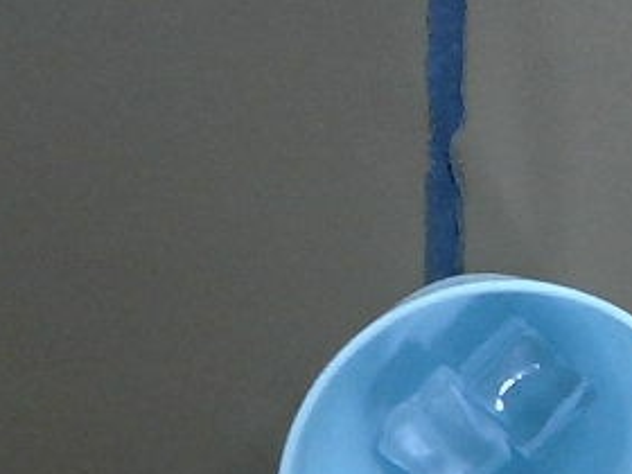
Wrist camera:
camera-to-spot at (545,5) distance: 24.4 cm
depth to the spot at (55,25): 25.7 cm
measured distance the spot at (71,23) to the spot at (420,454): 13.2 cm
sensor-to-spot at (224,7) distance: 25.2 cm
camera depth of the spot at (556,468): 24.3 cm
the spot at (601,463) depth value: 23.0 cm
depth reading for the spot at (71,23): 25.7 cm
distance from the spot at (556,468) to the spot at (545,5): 11.0 cm
